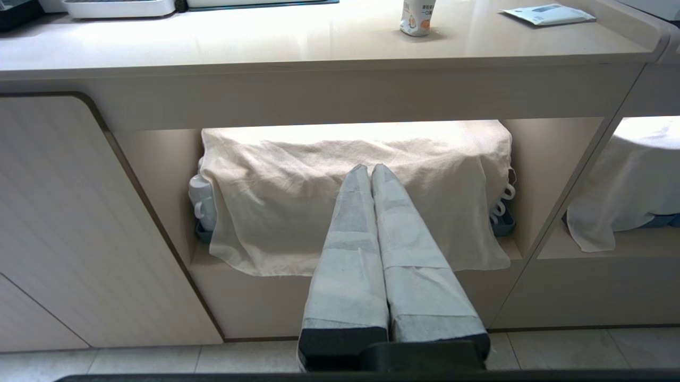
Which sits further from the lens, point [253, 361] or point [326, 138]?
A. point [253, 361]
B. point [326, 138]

A. point [253, 361]

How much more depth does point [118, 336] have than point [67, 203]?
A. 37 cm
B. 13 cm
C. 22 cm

A. 37 cm

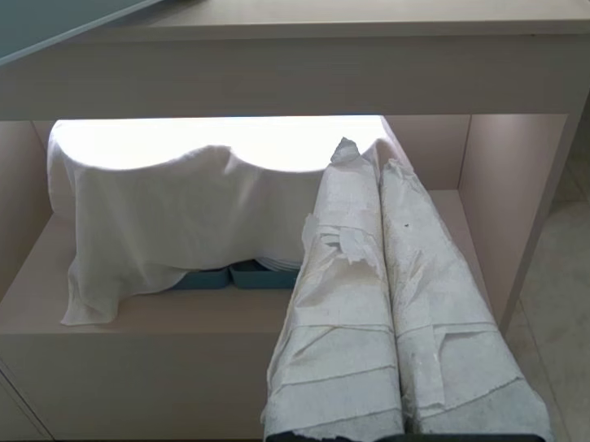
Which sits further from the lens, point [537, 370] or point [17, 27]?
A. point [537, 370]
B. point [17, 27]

A. point [537, 370]

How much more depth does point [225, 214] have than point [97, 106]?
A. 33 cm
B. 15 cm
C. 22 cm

C. 22 cm

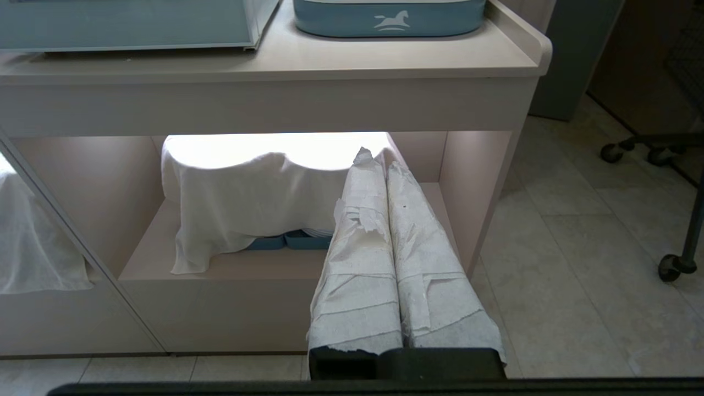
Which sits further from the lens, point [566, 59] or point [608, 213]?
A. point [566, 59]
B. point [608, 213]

A. point [566, 59]

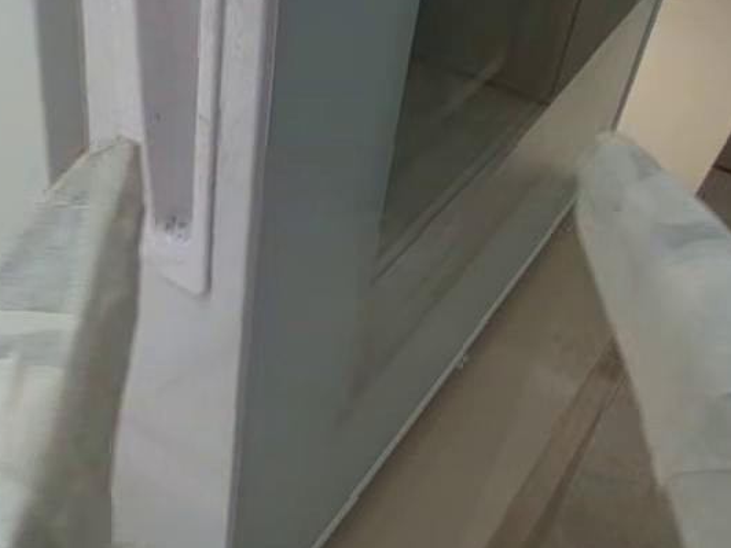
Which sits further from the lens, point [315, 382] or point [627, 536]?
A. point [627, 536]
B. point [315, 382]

A. point [627, 536]

